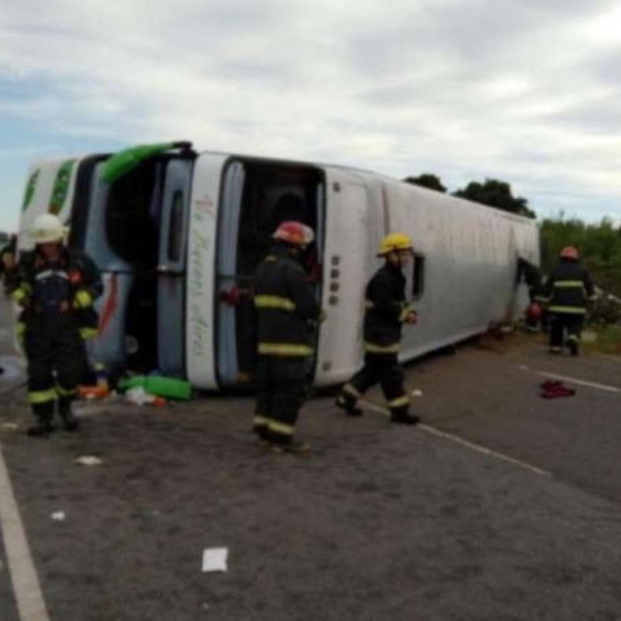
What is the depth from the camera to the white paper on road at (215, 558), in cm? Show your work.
Opposite edges: (201, 559), (227, 559)
True size across the view ~ 12.7 cm
Apparent size = 227 - 201 = 26 px
Focal length ~ 870 px
Distance = focal length * true size / apparent size = 870 * 12.7 / 26 = 425.0 cm
